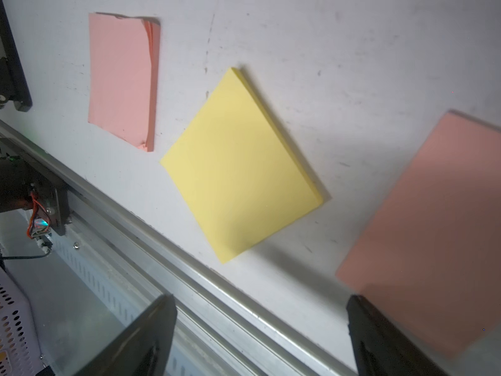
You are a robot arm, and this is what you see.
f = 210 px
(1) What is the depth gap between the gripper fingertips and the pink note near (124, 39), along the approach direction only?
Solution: 4.1 in
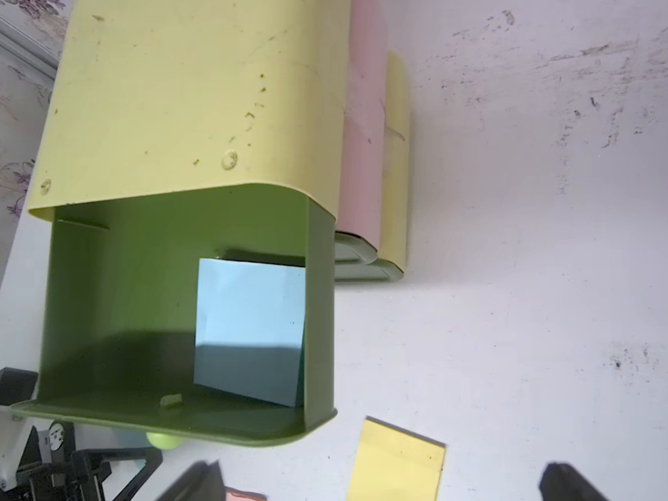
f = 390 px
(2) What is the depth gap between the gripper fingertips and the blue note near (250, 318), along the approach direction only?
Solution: 5.5 in
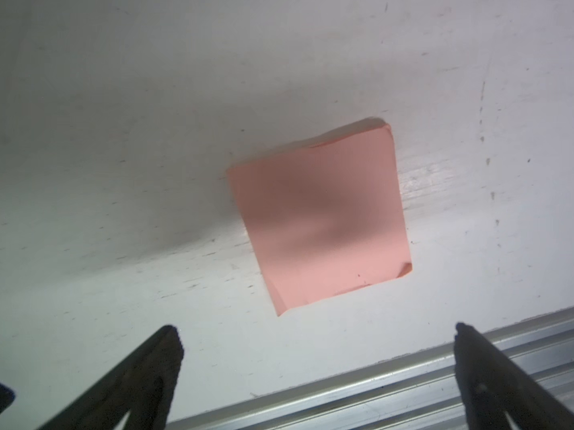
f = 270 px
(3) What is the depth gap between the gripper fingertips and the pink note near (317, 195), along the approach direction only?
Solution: 2.1 in
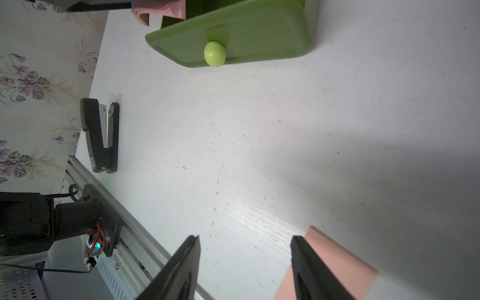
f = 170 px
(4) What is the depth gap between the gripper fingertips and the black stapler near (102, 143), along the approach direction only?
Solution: 9.8 in
